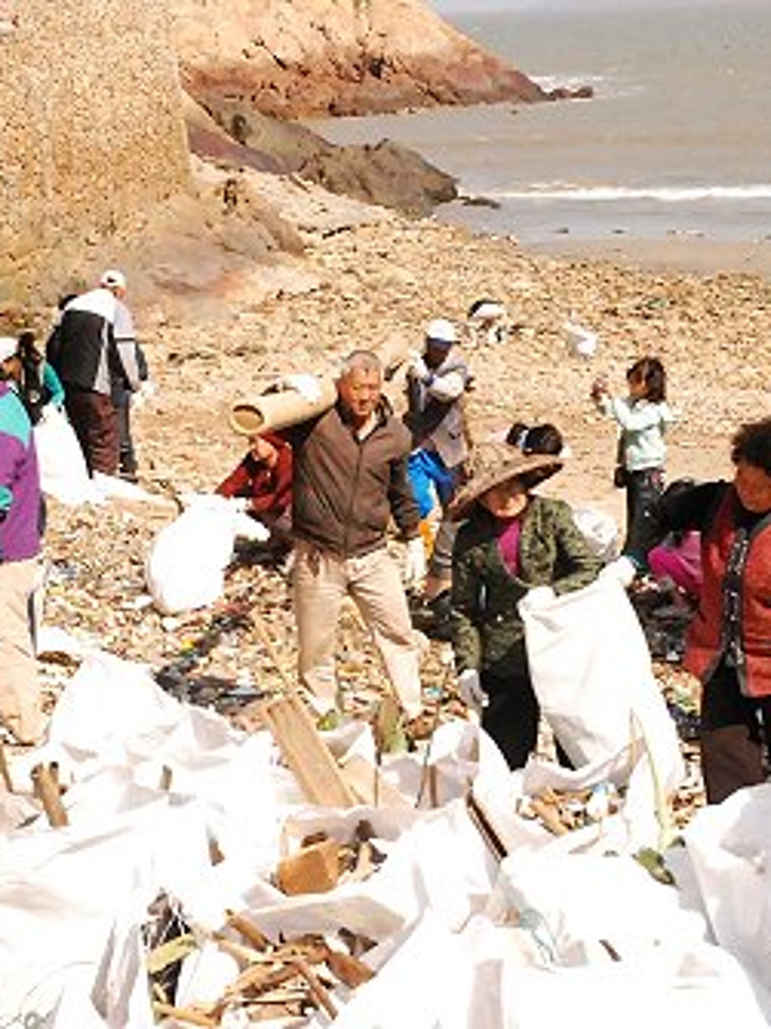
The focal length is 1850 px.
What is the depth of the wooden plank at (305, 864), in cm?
403.5
